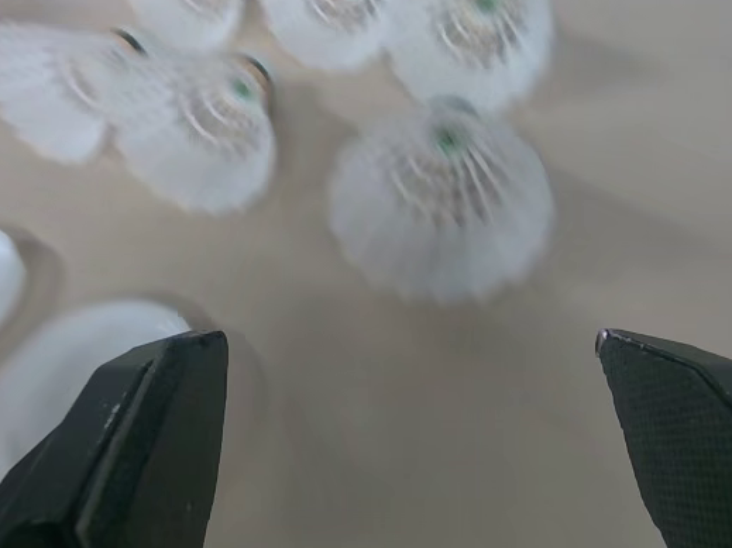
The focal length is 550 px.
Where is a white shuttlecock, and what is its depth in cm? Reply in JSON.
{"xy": [440, 199], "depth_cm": 19.8}
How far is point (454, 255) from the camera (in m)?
0.18
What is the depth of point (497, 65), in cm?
23.0
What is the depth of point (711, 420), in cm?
6.9
